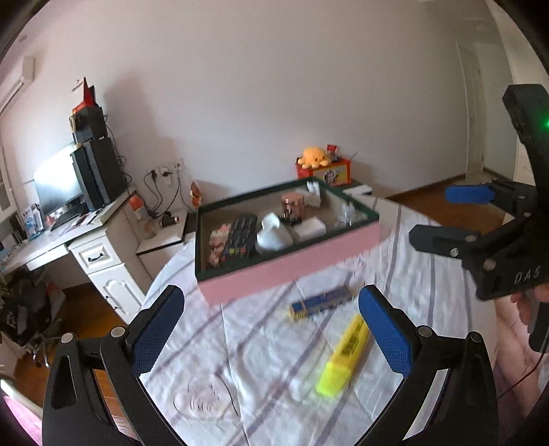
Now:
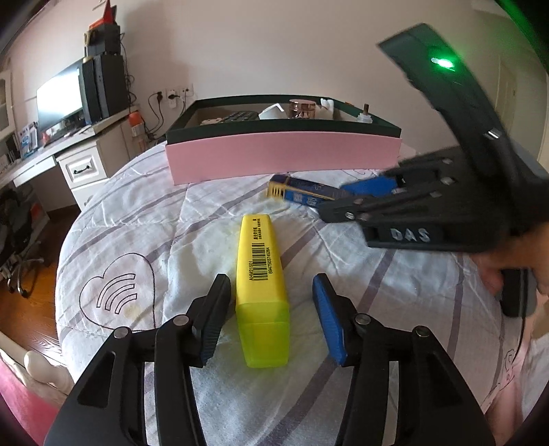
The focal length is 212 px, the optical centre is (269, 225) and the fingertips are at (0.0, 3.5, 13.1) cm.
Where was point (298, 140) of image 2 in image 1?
[299, 257]
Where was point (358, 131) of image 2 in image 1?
[343, 234]
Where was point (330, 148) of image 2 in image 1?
[323, 254]
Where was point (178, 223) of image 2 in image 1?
[227, 345]
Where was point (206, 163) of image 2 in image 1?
[231, 290]
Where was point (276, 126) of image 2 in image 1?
[281, 253]
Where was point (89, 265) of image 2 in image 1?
[171, 382]
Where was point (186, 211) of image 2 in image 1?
[229, 334]
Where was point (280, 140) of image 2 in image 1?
[285, 262]
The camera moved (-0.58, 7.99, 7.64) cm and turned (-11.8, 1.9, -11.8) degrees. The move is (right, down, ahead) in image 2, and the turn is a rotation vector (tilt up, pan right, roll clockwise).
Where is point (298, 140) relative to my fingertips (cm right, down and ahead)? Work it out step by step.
Match in image 1: (299, 257)
Lens distortion: too large to triangulate
Depth by eye ≈ 20.3 cm
Right of the camera ≈ 3.0 cm
Down from the camera ≈ -8.7 cm
From the fingertips = (right, down, depth) - fingertips = (3.0, -8.7, 20.3) - (0.0, 3.5, 13.1) = (3.0, -12.2, 7.2) cm
Between the fingers? no
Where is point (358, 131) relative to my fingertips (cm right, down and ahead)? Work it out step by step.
Match in image 1: (343, 234)
Lens distortion: too large to triangulate
Depth by eye ≈ 20.7 cm
Right of the camera ≈ 10.1 cm
Down from the camera ≈ -10.6 cm
From the fingertips = (right, down, depth) - fingertips = (10.1, -10.6, 20.7) - (0.0, 3.5, 13.1) = (10.1, -14.1, 7.6) cm
Between the fingers? no
